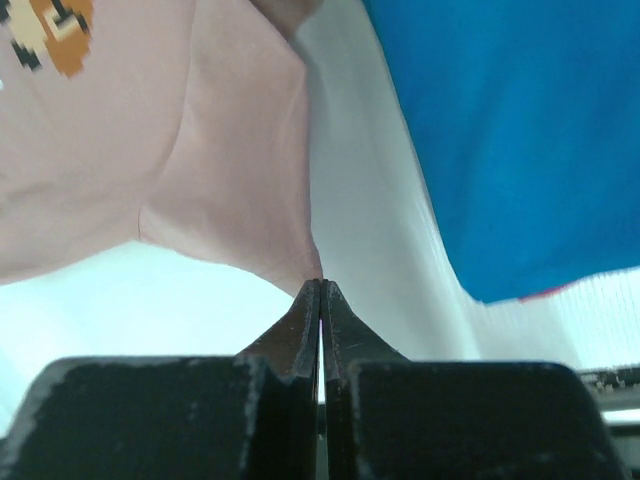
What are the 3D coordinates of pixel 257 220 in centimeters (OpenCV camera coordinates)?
(-4.6, -1.5, 26.8)

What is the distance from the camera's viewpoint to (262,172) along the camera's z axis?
25.2 centimetres

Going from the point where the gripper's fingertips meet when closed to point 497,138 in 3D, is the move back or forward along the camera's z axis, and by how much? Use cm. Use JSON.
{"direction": "forward", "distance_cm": 3.0}

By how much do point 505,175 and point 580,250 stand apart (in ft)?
0.17

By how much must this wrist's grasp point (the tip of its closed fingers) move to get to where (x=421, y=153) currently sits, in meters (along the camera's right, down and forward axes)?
(0.051, -0.063, 0.053)

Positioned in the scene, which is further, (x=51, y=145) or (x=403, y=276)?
(x=51, y=145)

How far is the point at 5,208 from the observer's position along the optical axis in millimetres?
386

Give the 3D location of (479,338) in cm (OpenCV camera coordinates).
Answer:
(10.6, 6.6, 26.8)

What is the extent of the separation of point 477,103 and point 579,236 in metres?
0.08

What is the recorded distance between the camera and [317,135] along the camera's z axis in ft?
0.84

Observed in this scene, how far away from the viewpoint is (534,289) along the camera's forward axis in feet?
0.67

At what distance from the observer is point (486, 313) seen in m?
0.26

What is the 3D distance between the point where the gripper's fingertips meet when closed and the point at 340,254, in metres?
0.13

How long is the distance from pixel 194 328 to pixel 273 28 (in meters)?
0.26

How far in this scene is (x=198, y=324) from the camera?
0.35 meters

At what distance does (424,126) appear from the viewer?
19.6 centimetres

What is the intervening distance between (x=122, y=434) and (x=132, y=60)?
1.032 feet

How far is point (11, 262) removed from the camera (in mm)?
405

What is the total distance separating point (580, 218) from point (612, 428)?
6.89 inches

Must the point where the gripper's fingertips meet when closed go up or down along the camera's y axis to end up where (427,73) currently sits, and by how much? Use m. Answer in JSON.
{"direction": "up", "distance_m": 0.098}

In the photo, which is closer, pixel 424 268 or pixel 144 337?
pixel 424 268

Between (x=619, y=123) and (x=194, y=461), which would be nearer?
(x=194, y=461)

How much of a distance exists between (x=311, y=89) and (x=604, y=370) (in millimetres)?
265

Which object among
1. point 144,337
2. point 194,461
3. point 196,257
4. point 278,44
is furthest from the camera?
point 144,337

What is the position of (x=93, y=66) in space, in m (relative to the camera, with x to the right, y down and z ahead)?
(-0.176, -0.134, 0.294)

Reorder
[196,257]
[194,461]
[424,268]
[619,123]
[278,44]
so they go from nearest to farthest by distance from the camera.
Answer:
[194,461], [619,123], [278,44], [424,268], [196,257]

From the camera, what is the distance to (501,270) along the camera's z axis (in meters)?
0.20
